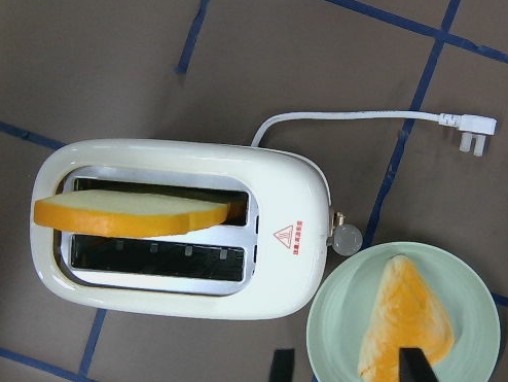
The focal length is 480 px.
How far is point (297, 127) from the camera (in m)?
0.496
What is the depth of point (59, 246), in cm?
35.3
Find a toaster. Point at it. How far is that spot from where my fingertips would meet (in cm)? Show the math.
Where the fingertips would meet: pixel (346, 376), depth: about 16.0 cm
Toaster: pixel (253, 266), depth: about 35.3 cm
Forward = object depth - fingertip depth = 35.3 - 16.0 = 19.3 cm
Right of the fingertips: about -5.5 cm
Down from the fingertips: about -1.2 cm
Total distance = sqrt(forward^2 + right^2 + down^2) = sqrt(19.3^2 + (-5.5)^2 + (-1.2)^2) = 20.1 cm
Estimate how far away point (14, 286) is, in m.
0.519
